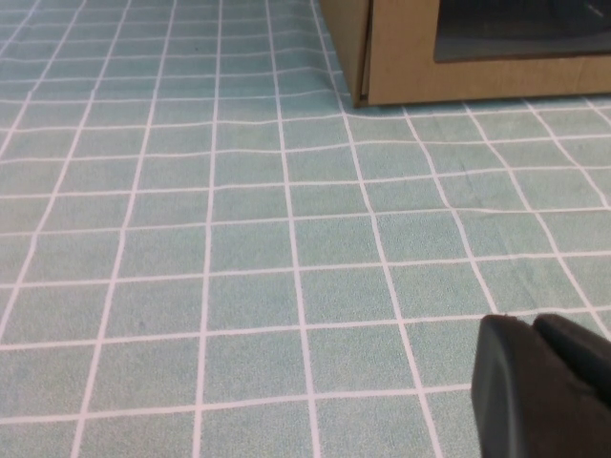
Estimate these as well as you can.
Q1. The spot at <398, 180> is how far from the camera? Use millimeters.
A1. The depth is 372 millimeters.

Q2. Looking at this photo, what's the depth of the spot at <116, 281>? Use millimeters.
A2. 306 millimeters, roughly.

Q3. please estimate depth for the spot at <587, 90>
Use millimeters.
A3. Roughly 445 millimeters from the viewpoint.

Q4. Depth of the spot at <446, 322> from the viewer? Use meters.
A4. Estimated at 0.28 meters.

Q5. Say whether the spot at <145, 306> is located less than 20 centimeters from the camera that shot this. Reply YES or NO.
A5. NO

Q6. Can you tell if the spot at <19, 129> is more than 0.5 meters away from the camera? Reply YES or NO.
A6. NO

